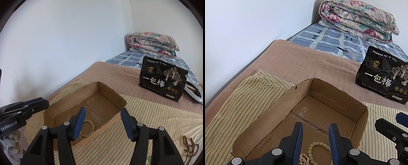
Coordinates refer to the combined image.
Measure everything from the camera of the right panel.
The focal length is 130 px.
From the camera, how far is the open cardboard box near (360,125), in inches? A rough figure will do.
11 in
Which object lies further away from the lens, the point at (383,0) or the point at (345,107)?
The point at (383,0)
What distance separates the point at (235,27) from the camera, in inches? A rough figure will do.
13 in
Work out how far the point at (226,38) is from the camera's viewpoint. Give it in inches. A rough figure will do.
12 in
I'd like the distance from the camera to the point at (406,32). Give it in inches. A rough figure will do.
49 in
